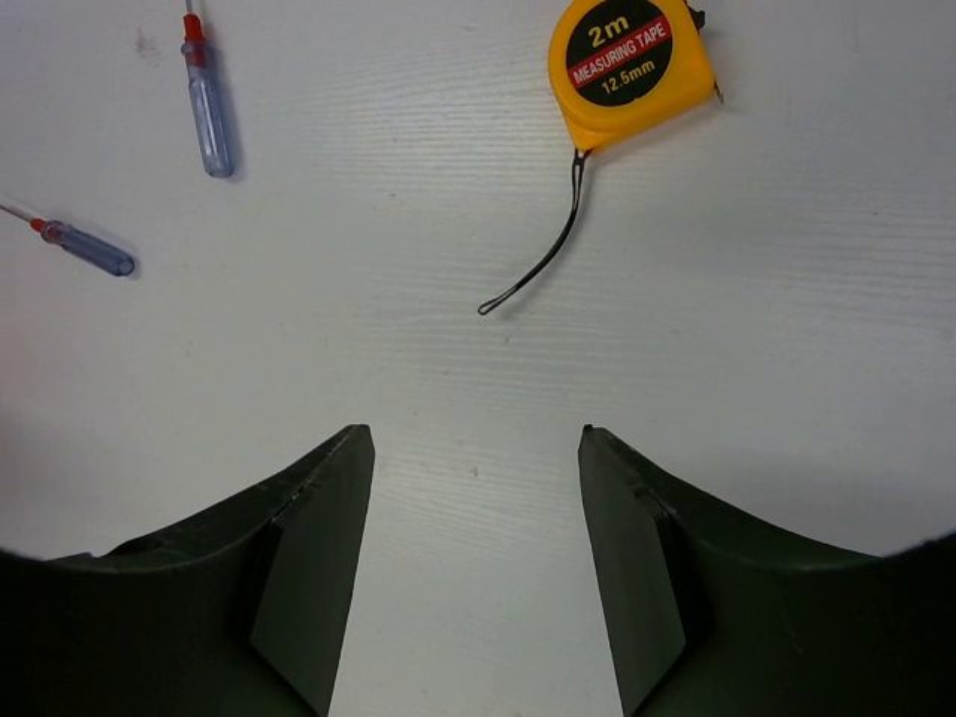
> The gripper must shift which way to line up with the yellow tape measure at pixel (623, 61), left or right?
Right.
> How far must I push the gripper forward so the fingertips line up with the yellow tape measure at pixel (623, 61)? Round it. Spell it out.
Six inches.
